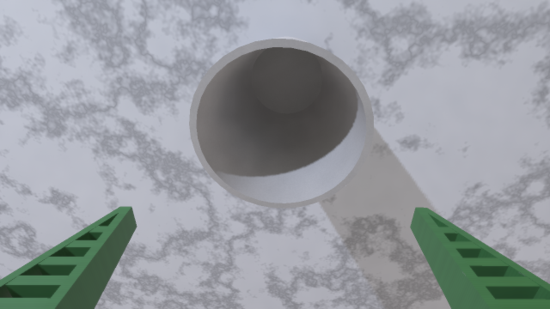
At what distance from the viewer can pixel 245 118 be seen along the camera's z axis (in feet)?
0.613

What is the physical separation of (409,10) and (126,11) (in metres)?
0.175

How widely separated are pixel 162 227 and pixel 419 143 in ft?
0.748

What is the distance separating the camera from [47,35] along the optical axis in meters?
0.207

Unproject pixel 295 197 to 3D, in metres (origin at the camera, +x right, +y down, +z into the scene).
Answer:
(0.010, 0.021, 0.148)

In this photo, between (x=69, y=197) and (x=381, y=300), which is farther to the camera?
(x=381, y=300)

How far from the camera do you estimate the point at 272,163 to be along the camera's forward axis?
0.171 metres

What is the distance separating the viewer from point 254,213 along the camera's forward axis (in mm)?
268

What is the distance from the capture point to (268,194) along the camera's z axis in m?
0.151

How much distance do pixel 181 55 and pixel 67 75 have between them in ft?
0.282

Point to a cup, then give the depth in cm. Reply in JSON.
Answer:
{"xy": [281, 123], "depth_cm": 20.7}

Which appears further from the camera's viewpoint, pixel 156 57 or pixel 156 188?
pixel 156 188

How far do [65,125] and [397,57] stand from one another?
0.808 feet

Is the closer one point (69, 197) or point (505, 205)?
point (505, 205)

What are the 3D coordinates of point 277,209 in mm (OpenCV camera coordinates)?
(2, 46, 264)

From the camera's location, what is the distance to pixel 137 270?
31.3cm

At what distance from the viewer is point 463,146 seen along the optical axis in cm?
22.6

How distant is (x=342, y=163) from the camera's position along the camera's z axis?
14.5cm
